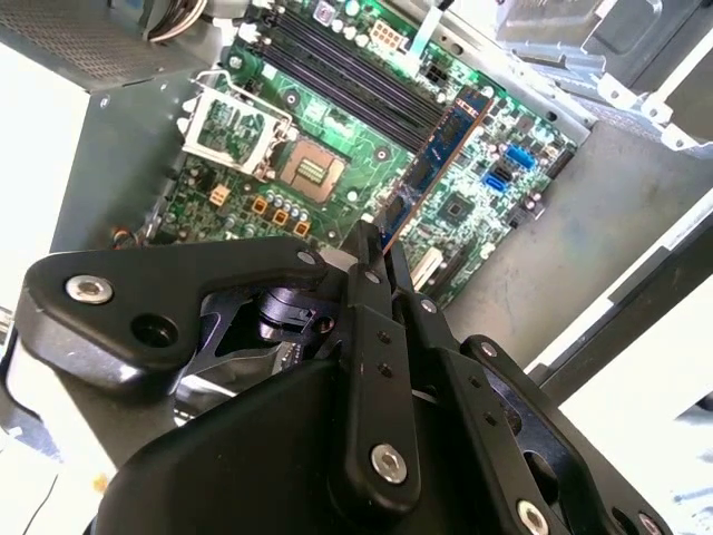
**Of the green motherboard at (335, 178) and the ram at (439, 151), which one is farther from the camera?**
green motherboard

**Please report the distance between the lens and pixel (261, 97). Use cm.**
30.8

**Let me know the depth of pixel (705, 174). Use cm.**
20.3

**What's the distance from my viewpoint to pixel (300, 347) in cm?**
11.5

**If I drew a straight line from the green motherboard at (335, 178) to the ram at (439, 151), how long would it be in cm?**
19.2

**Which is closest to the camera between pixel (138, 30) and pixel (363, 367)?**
pixel (363, 367)

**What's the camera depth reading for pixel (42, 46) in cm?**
18.7

